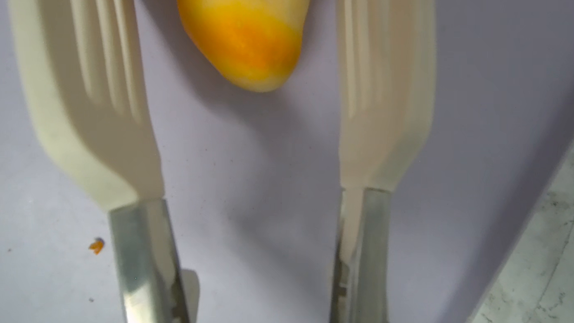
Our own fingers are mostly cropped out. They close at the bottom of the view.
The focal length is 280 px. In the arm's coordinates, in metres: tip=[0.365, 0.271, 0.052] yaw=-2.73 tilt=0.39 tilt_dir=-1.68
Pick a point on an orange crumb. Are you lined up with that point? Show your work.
Orange crumb: pixel (95, 245)
Going straight down, the gripper lands at: (252, 253)
Offset right in the image ≈ -0.064 m
Offset up in the image ≈ 0.011 m
Image right, in the arm's axes = (cos(yaw), sin(yaw)) = (cos(-2.73), sin(-2.73)) = (-0.916, -0.400)
Image up, in the arm's axes = (-sin(yaw), cos(yaw)) = (0.400, -0.916)
Move = offset right × image right + offset up × image up = -0.064 × (-0.916, -0.400) + 0.011 × (0.400, -0.916) = (0.063, 0.016) m
New position = tip + move = (0.365, 0.271) + (0.063, 0.016) = (0.428, 0.287) m
Length of the move = √(0.063² + 0.016²) = 0.065 m
Lined up (within 0.02 m)? 0.065 ≥ 0.02, so no
